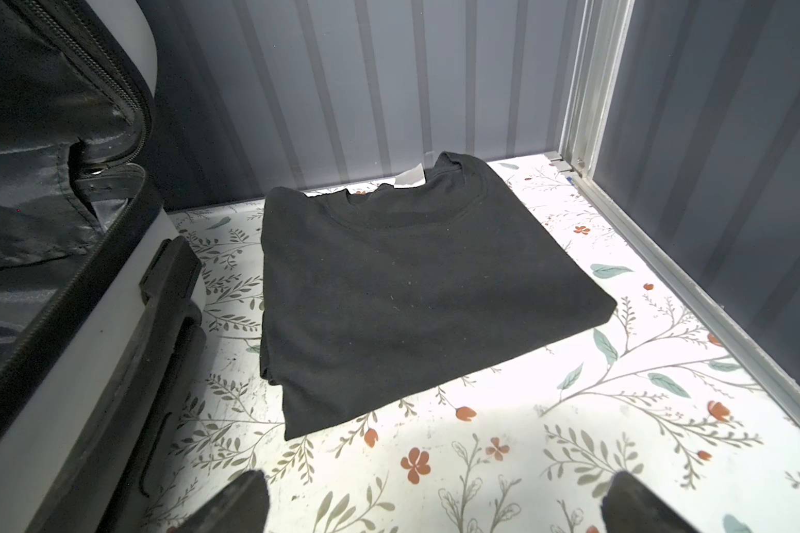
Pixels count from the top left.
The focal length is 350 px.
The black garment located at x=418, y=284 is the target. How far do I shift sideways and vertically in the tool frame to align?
left 1.1 centimeters, down 2.8 centimeters
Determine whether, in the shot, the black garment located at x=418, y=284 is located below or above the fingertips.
above
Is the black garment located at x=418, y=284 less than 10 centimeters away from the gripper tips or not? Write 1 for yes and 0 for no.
0
